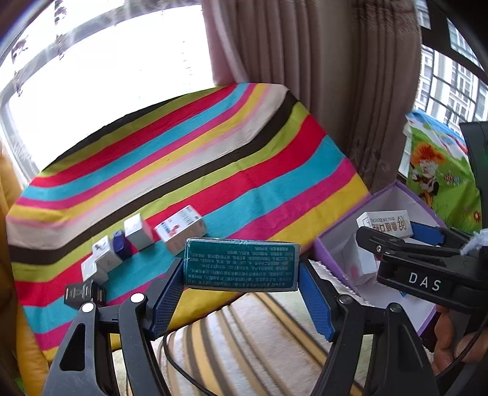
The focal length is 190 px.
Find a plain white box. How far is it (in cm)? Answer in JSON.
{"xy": [138, 231], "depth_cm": 26.5}
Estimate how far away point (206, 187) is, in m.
0.38
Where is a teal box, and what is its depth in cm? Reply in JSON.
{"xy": [216, 264], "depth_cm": 10.3}
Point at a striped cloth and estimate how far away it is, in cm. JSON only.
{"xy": [243, 153], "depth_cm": 45.2}
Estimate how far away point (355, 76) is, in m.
0.61
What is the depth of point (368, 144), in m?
0.75
